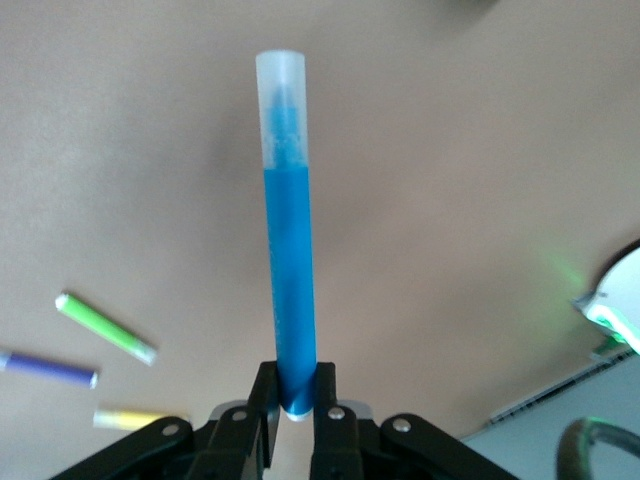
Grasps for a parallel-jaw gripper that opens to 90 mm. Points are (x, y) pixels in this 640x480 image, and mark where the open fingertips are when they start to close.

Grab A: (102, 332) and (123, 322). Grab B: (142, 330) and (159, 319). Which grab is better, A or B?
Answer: A

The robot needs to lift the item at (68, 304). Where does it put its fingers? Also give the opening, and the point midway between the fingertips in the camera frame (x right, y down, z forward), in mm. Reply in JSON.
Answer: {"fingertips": [[100, 338], [133, 320]], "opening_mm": 53, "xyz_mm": [-239, 102, 447]}

